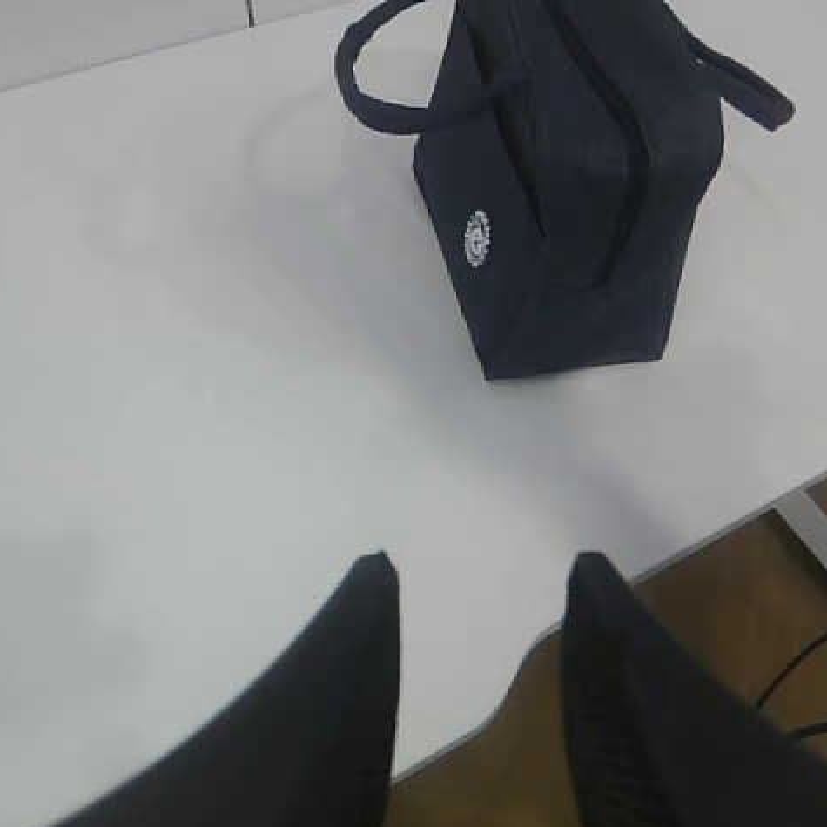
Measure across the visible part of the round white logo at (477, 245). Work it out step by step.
Actual span ≈ 3.4 cm
Edge pixels: (477, 209), (477, 267)
Apparent span = 267 − 209 = 58 px
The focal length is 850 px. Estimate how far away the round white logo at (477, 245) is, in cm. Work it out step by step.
Depth = focal length × actual span / apparent span = 850 × 3.4 / 58 = 49.8 cm
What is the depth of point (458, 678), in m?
0.437
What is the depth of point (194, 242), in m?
0.587
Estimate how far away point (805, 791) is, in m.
0.066
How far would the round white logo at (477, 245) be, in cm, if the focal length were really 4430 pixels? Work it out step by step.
Depth = focal length × actual span / apparent span = 4430 × 3.4 / 58 = 259.7 cm
